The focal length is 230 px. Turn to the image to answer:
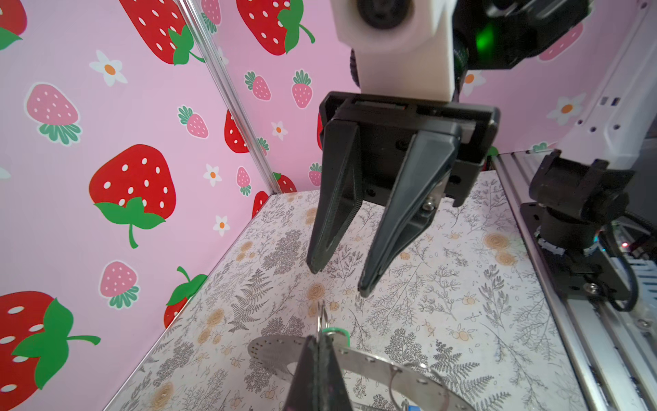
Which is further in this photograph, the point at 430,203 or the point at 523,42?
the point at 523,42

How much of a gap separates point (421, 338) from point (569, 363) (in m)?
0.167

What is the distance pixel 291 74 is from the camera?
667 millimetres

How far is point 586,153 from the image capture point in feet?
0.956

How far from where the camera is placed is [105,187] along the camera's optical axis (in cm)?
48.3

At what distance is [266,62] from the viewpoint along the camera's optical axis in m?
0.673

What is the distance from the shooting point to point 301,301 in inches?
18.73

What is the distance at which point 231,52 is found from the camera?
690 mm

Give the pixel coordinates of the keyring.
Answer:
(376, 363)

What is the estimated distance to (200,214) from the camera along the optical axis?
2.202 ft

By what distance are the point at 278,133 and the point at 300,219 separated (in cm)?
30.8

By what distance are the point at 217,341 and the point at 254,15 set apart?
0.752 meters

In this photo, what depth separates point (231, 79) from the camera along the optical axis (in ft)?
2.437

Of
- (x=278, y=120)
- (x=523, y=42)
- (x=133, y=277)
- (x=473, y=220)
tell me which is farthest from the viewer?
(x=278, y=120)

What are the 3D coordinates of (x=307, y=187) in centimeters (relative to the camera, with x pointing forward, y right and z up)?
(90.9, -4.7, 10.5)

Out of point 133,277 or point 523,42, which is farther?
point 133,277

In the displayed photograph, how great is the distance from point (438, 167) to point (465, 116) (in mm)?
36

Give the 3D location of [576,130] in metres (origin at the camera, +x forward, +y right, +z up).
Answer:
(0.297, 0.334, 0.104)
